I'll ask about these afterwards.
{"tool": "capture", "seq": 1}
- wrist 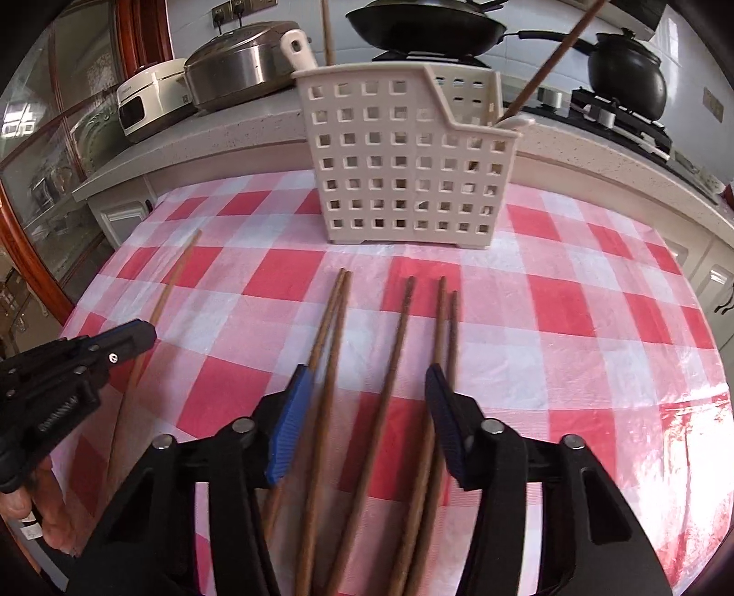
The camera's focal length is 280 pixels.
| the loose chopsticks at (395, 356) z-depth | 16.6 centimetres |
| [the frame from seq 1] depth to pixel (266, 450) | 7.2 centimetres |
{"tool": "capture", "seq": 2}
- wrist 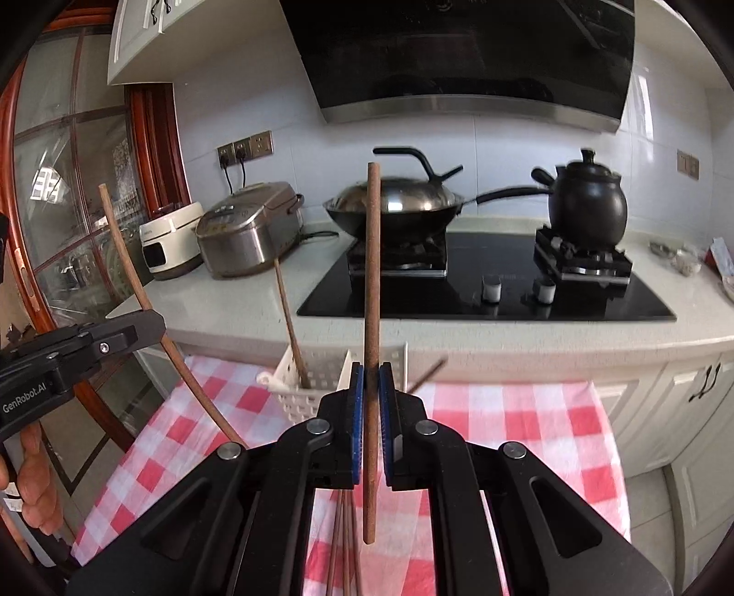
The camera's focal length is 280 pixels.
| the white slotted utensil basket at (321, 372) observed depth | 36.5 centimetres |
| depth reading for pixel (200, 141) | 87.9 centimetres |
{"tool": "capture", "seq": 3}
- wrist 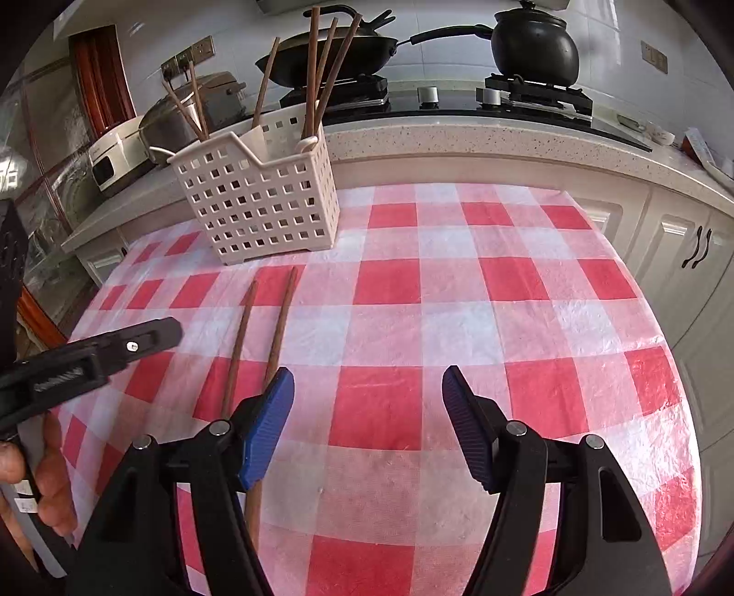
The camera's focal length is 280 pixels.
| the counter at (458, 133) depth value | 29.2 centimetres |
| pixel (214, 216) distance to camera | 25.5 centimetres |
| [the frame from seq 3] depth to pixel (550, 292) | 20.9 centimetres |
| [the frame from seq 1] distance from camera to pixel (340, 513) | 11.1 centimetres |
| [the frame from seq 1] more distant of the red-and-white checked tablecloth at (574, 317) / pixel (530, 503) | The red-and-white checked tablecloth at (574, 317) |
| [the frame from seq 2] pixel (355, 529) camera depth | 25.6 centimetres |
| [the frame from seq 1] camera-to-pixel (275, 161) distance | 34.8 centimetres |
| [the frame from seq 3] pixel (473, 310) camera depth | 21.1 centimetres |
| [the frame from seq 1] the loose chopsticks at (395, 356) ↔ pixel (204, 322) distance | 14.8 centimetres |
